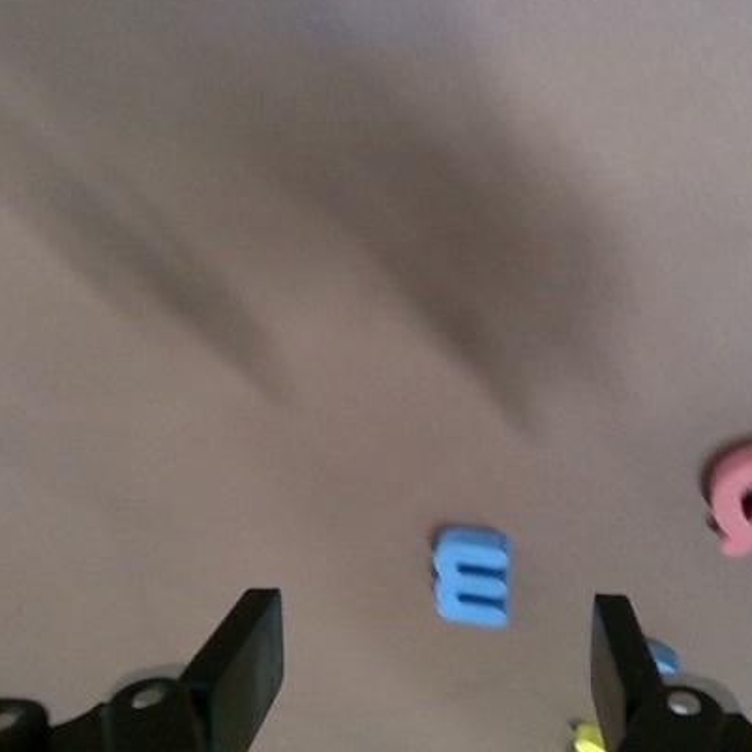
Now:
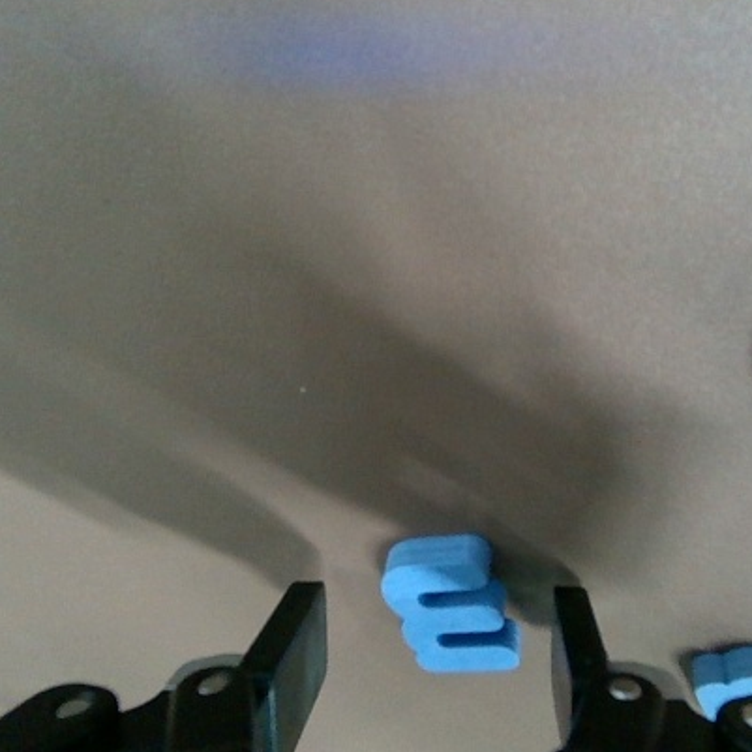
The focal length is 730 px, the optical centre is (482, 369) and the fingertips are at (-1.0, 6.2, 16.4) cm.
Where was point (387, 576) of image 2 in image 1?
[438, 546]
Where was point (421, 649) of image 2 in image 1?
[443, 601]
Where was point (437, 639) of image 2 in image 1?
[457, 596]
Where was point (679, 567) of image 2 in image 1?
[624, 582]
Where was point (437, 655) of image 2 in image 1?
[453, 607]
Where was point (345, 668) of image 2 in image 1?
[380, 605]
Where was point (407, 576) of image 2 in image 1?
[453, 549]
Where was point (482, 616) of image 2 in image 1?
[493, 587]
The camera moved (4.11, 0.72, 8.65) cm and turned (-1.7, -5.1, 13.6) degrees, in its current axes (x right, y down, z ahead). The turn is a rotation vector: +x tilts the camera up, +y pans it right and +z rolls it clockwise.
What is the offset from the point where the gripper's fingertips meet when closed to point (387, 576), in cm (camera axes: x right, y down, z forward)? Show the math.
Match in image 1: (438, 546)
Lens distortion: small
Without the rotation = (438, 546) rotated by (1.7, 5.1, -13.6) degrees = (543, 521)
Shift in x = 543 - 387 = 156 px
Pixels from centre = 543 - 482 = 61 px
Depth = (focal length · move right - pixels from centre · move ahead) / shift = (730 · 4.11 - 61 · 8.65) / 156 = (3000.3 - 527.65) / 156 = 2472.65 / 156 = 15.9 cm
Right of the camera = (x - centre x) · depth / focal length = (387 - 482) · 15.9 / 730 = -2.1 cm
Down from the camera = (y - centre y) · depth / focal length = (576 - 369) · 15.9 / 730 = 4.5 cm
Offset = (right, down, depth) - fingertips = (-2.1, 4.5, 15.9) - (-1.0, 6.2, 16.4) = (-1.1, -1.7, -0.5) cm
Would closing now pinch that exact spot? maybe
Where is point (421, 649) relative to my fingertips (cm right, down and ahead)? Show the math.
Match in image 1: (443, 601)
Lens distortion: small
Without the rotation = (443, 601) rotated by (1.7, 5.1, -13.6) degrees = (560, 573)
Shift in x = 560 - 421 = 139 px
Pixels from centre = 560 - 482 = 78 px
Depth = (focal length · move right - pixels from centre · move ahead) / shift = (730 · 4.11 - 78 · 8.65) / 139 = (3000.3 - 674.7) / 139 = 2325.6 / 139 = 16.7 cm
Right of the camera = (x - centre x) · depth / focal length = (421 - 482) · 16.7 / 730 = -1.4 cm
Down from the camera = (y - centre y) · depth / focal length = (649 - 369) · 16.7 / 730 = 6.4 cm
Offset = (right, down, depth) - fingertips = (-1.4, 6.4, 16.7) - (-1.0, 6.2, 16.4) = (-0.4, 0.2, 0.3) cm
Would closing now pinch that exact spot? yes
